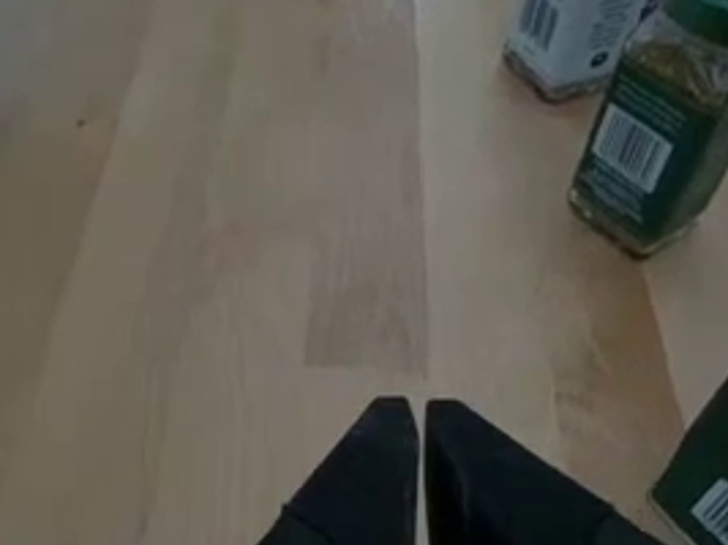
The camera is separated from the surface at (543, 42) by 40.1 centimetres.
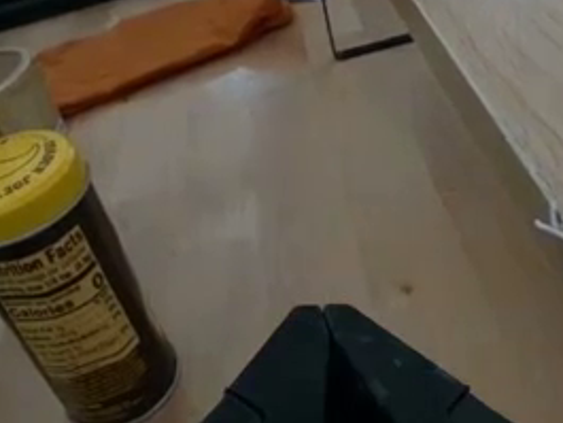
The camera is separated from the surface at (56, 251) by 21.6 centimetres.
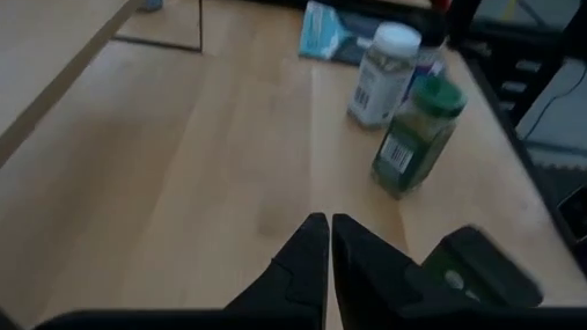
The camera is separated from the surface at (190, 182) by 33.4 centimetres.
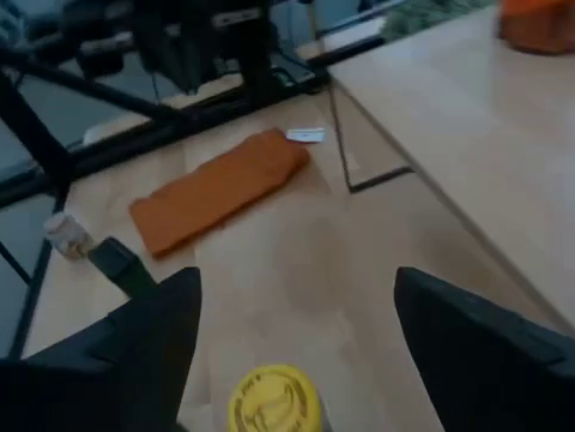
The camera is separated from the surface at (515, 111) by 25.4 centimetres.
